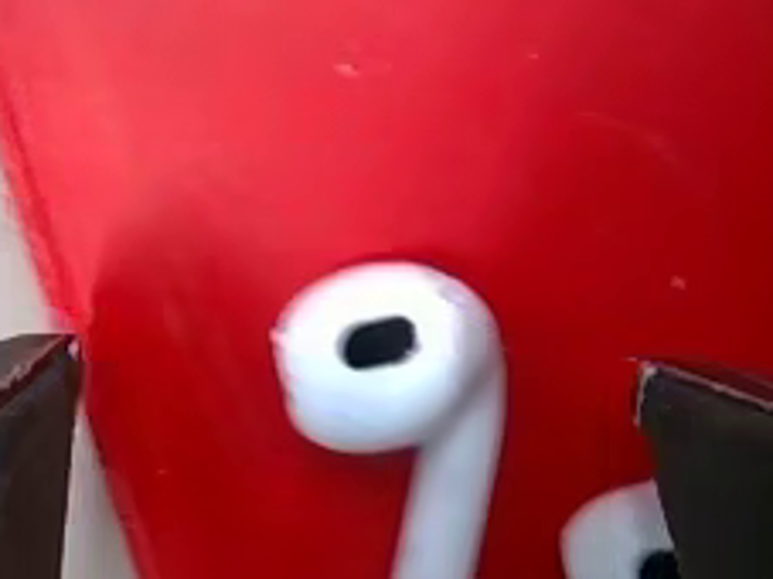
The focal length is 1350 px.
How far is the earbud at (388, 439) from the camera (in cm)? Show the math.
True size: about 1.5 cm
Opposite edges: (308, 439), (498, 439)
Size in the image = 498 - 308 = 190 px
Distance from the camera = focal length * true size / size in the image = 1350 * 1.5 / 190 = 10.7 cm
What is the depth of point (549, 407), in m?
0.11
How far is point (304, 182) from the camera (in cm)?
10.7
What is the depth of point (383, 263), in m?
0.11
